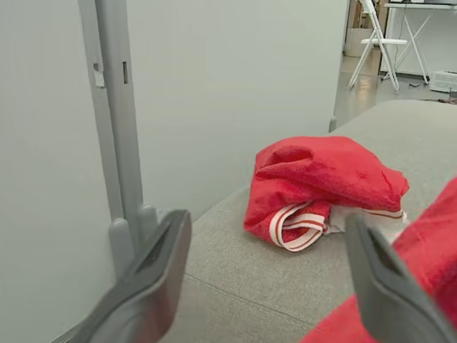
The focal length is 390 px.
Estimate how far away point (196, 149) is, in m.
0.827
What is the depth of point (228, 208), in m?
0.503
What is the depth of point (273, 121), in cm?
106.5
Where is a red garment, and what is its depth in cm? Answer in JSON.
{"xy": [316, 174], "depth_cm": 38.5}
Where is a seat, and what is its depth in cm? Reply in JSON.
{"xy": [376, 39], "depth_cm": 350.4}
